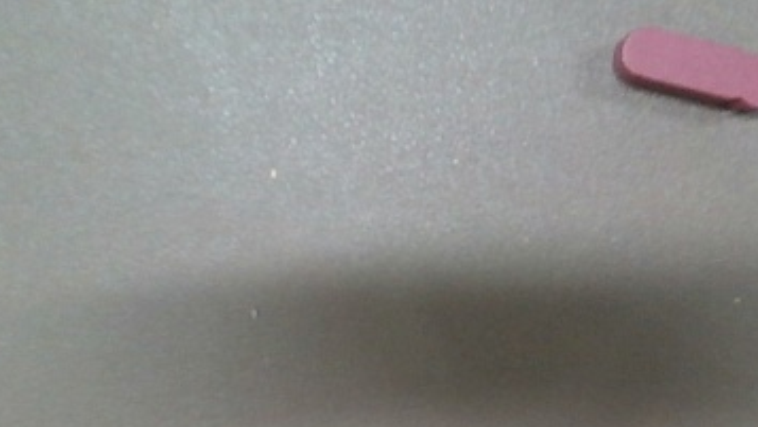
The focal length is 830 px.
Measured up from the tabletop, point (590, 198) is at 0.000 m.
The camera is 0.147 m above the tabletop.
